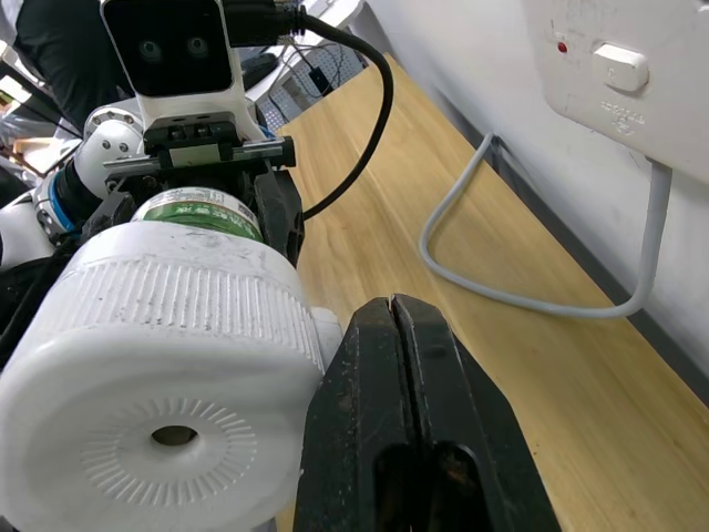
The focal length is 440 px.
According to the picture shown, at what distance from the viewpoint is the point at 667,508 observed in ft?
0.66

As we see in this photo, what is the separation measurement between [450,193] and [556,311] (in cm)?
13.6

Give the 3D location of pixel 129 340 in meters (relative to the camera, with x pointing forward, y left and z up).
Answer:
(0.068, 0.036, -0.012)

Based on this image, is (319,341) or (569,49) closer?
(319,341)

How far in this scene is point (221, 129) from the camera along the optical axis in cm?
16.3

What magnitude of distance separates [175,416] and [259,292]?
0.03 metres

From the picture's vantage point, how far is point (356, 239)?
38.2 centimetres

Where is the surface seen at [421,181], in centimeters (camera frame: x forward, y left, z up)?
(38.7, -6.0, 7.4)

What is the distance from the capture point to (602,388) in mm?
239

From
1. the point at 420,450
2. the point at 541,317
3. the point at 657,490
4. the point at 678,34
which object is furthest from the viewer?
the point at 541,317

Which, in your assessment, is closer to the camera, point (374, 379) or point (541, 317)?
point (374, 379)

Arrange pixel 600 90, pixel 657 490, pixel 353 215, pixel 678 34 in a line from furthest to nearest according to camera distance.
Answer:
pixel 353 215
pixel 657 490
pixel 600 90
pixel 678 34

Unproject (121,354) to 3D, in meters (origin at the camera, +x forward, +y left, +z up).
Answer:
(0.068, 0.037, -0.014)

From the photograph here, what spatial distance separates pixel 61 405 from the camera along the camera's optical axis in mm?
67

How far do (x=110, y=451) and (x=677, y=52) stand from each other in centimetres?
16.1

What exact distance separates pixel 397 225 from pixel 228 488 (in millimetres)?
296

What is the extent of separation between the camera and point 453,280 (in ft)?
1.04

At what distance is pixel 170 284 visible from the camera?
0.08 metres

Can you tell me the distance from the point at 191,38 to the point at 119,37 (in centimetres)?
2.4

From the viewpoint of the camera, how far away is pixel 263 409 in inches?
3.19

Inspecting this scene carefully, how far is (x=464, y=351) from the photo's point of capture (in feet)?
0.24

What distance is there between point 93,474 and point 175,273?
0.04 m
